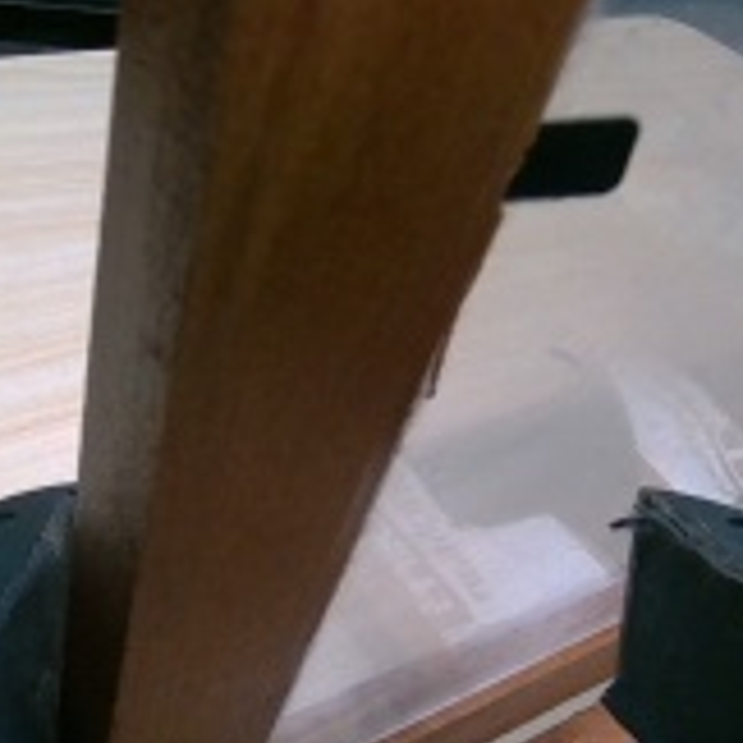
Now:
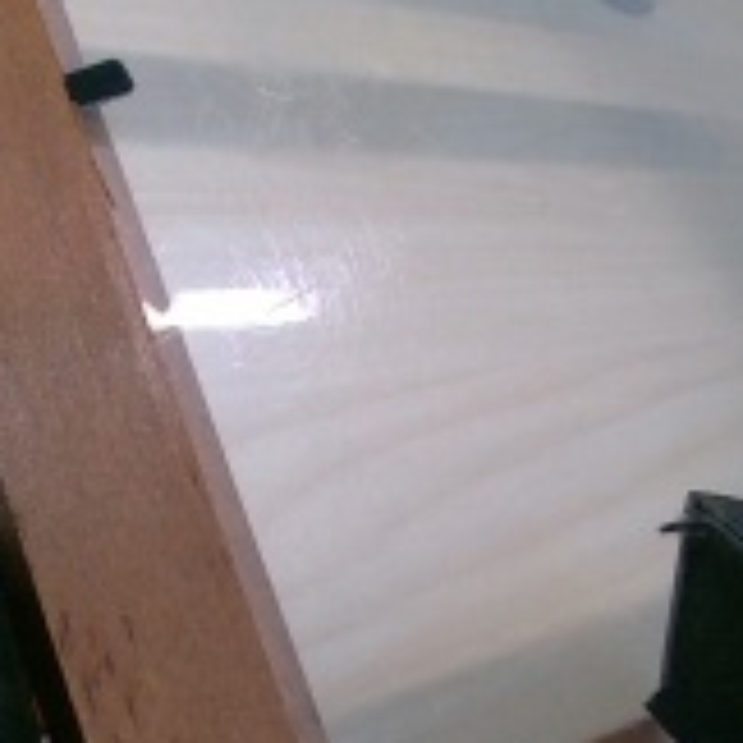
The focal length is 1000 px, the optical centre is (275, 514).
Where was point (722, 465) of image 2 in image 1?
[577, 484]
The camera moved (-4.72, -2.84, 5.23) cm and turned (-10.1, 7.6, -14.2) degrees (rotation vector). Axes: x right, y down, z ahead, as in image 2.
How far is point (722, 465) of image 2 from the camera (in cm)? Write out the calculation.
In image 1: (577, 484)
Lens distortion: small
Corrected for the turn = (577, 484) rotated by (10.1, -7.6, 14.2) degrees = (461, 368)
Parallax in x = 461 − 722 = -261 px
Pixels from centre = 461 − 275 = 186 px
Depth = (focal length × move right − pixels from centre × move ahead) / parallax = (1000 × (-4.72) − 186 × 5.23) / (-261) = (-4720 − 972.78) / (-261) = -5692.78 / (-261) = 21.8 cm
